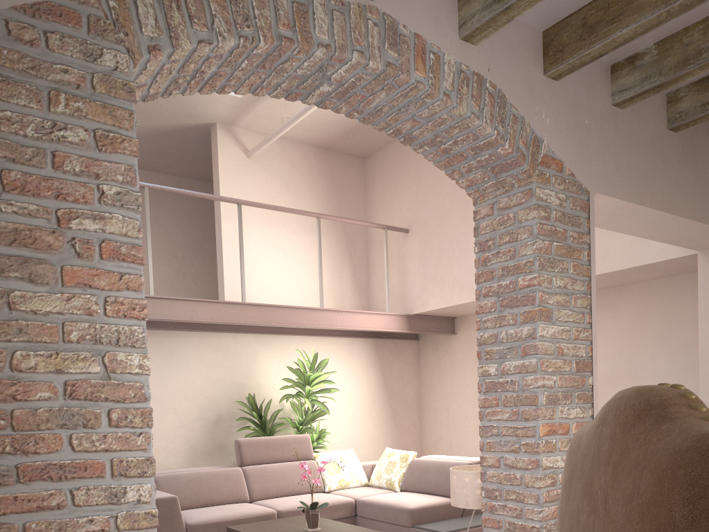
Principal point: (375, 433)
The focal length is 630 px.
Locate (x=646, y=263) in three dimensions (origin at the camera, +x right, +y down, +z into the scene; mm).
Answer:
(2113, -1329, 4901)

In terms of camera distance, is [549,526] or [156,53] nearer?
[156,53]

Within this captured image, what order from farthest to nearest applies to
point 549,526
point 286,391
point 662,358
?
point 286,391 → point 662,358 → point 549,526

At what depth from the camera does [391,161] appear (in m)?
7.35

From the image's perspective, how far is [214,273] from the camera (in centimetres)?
845

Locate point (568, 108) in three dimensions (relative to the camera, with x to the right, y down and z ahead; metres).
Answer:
(0.92, -1.55, 3.00)

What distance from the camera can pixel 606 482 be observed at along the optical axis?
0.79 meters

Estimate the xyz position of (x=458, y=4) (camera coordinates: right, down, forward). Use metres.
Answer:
(0.34, -1.75, 2.56)

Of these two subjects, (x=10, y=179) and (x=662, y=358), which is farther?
(x=662, y=358)

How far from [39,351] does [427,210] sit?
5.86m

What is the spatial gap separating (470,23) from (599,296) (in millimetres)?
3935

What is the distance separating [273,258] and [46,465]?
5740 mm

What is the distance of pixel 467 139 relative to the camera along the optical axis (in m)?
2.78

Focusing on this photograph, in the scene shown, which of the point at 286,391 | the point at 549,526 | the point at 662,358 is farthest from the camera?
the point at 286,391

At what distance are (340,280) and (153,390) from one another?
268cm

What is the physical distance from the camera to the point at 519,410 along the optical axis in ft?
9.91

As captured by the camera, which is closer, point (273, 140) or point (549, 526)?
point (549, 526)

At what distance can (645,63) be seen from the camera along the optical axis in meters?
3.05

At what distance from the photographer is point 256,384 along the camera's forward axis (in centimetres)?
686

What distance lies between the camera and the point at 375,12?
7.63ft

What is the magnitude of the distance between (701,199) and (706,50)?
1097 mm

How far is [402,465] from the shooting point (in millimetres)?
6057

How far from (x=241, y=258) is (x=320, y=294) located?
2.99ft
